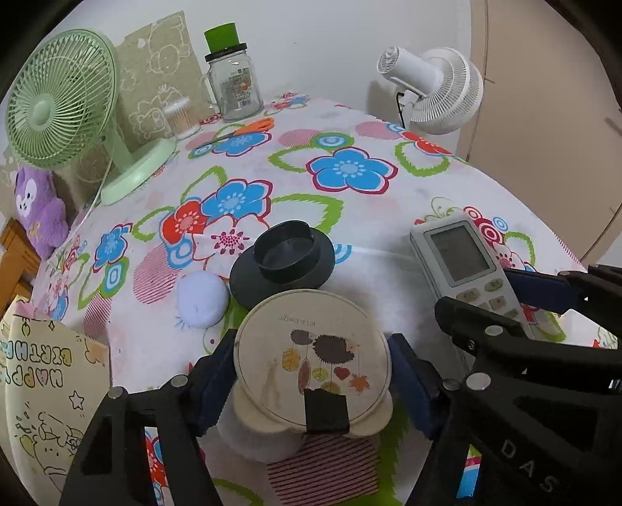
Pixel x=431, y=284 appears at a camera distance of 12 cm.
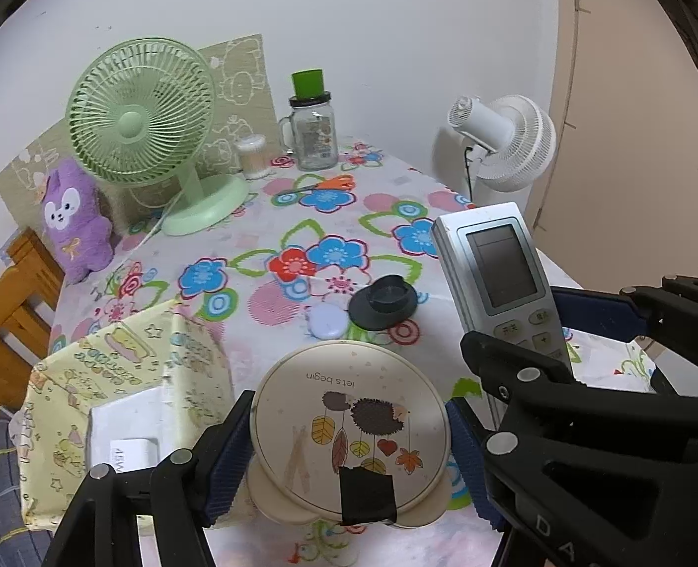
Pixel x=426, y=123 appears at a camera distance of 75 cm.
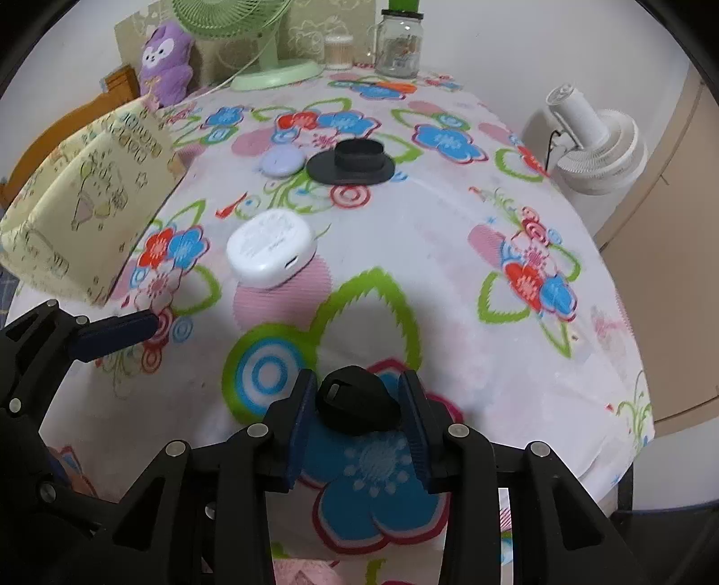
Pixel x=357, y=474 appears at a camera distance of 11 cm.
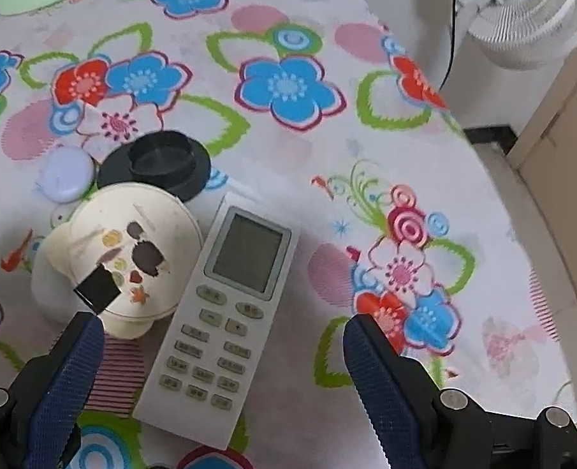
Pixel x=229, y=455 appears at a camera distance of 16 cm.
